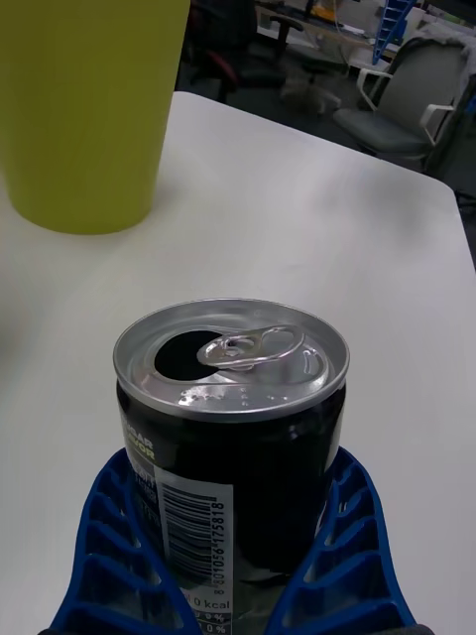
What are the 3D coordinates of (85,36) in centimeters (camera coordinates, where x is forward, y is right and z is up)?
(27.6, -10.8, 20.3)

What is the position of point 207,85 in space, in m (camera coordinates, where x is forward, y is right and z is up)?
(2.681, -0.201, 1.620)

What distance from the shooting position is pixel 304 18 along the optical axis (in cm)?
275.4

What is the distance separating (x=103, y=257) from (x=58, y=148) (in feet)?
0.349

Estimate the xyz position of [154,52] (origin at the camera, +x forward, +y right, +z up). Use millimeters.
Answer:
(310, -66, 215)

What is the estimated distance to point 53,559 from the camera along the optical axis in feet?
0.702

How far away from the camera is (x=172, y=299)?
14.80 inches

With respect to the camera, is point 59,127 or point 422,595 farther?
point 59,127

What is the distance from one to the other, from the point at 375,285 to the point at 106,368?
32.5cm

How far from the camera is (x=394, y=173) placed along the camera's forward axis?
0.750 metres

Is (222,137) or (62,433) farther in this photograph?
(222,137)

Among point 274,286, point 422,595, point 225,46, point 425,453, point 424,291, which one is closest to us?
point 422,595

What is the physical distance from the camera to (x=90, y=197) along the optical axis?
38.4 centimetres

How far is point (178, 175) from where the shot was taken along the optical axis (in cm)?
55.1

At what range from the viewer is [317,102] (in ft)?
11.751

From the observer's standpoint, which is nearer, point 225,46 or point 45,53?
point 45,53

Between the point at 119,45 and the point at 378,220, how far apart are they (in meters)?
0.433

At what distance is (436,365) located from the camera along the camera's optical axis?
39.6 cm

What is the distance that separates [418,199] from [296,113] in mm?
3328

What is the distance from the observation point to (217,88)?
269.8 centimetres

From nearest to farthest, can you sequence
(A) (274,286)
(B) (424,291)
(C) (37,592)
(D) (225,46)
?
(C) (37,592)
(A) (274,286)
(B) (424,291)
(D) (225,46)

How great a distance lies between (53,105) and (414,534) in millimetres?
423

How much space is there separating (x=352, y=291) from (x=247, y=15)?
7.746 feet
